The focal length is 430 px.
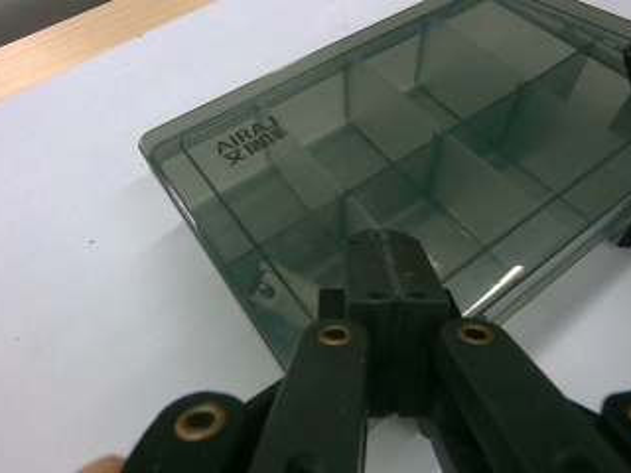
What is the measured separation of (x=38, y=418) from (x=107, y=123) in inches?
6.30

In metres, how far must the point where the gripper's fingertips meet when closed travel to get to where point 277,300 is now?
0.04

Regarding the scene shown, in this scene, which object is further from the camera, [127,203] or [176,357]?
[127,203]

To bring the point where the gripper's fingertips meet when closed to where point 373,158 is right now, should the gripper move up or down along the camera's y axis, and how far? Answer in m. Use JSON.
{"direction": "up", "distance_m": 0.046}

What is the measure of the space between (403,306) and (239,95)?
14.4 cm

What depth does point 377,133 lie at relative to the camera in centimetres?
20.5

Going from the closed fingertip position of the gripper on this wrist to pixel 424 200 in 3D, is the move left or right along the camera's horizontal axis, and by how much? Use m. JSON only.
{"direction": "right", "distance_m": 0.033}

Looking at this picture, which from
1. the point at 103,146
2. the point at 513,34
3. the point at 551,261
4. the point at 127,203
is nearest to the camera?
the point at 551,261

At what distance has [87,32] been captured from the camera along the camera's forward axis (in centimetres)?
34.2

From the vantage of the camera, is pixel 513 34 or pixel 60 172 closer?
pixel 513 34

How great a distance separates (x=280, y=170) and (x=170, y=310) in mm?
78

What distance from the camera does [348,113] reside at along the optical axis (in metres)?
0.22

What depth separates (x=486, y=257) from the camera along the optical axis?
137 millimetres

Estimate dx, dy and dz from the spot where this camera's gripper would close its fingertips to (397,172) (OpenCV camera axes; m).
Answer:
(0.016, -0.034, 0.059)

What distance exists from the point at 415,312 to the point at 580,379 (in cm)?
12.3

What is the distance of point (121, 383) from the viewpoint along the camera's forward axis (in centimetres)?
17.4

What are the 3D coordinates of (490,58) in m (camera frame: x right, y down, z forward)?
(0.078, -0.080, 0.186)

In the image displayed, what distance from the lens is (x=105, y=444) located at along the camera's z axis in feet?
0.53

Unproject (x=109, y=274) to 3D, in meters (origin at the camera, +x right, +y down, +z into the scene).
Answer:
(-0.093, 0.018, 0.201)

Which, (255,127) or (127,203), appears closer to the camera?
(255,127)

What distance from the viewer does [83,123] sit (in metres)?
0.26

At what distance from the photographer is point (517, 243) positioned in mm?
137

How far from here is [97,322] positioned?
0.19m

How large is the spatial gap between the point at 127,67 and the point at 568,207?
0.876 feet

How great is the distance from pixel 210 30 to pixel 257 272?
216 mm

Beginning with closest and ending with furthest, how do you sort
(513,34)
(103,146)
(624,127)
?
(624,127) → (513,34) → (103,146)

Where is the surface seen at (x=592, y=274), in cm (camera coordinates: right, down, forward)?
(11.8, 1.6, 17.4)
